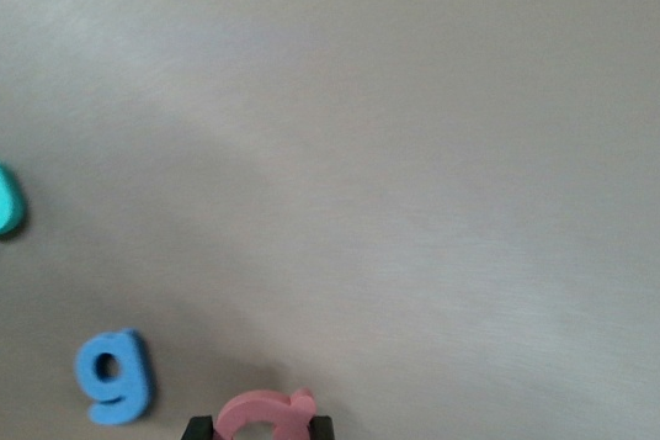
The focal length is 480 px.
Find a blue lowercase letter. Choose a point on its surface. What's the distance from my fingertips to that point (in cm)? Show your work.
Where the fingertips would meet: at (260, 439), depth ≈ 16.4 cm
Blue lowercase letter: at (117, 375), depth ≈ 18.0 cm
Ahead = object depth − fingertip depth = 18.0 − 16.4 = 1.6 cm
Right of the fingertips ≈ -5.5 cm
Down from the fingertips ≈ -1.8 cm
Distance = √(ahead² + right² + down²) = √(1.6² + (-5.5)² + (-1.8)²) = 6.0 cm
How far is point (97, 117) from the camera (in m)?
0.175
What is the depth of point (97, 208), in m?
0.177
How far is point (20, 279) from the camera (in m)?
0.179
